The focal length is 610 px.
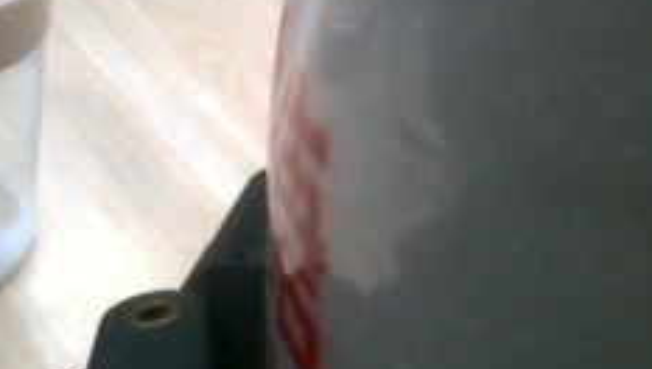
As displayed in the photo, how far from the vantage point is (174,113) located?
0.27m

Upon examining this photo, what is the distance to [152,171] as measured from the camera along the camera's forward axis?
24.2cm

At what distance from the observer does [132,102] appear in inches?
10.66

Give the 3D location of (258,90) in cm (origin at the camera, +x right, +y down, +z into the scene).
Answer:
(-3.3, -4.7, 30.5)

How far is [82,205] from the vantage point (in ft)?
0.72

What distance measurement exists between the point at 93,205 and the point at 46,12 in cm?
8.7

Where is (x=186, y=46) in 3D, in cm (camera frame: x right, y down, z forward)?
(-7.1, -7.1, 31.7)

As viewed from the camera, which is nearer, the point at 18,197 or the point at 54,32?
the point at 18,197

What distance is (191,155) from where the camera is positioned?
255 millimetres

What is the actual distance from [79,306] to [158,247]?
0.107 feet

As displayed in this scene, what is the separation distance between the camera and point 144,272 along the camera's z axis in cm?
20.4

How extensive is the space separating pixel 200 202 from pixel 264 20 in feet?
0.54

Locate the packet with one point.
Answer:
(636, 163)

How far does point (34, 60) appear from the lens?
0.15 metres

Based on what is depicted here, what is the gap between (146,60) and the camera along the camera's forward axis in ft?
0.97

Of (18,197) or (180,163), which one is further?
(180,163)

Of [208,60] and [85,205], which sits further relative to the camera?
[208,60]

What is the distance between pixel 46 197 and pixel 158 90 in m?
0.08
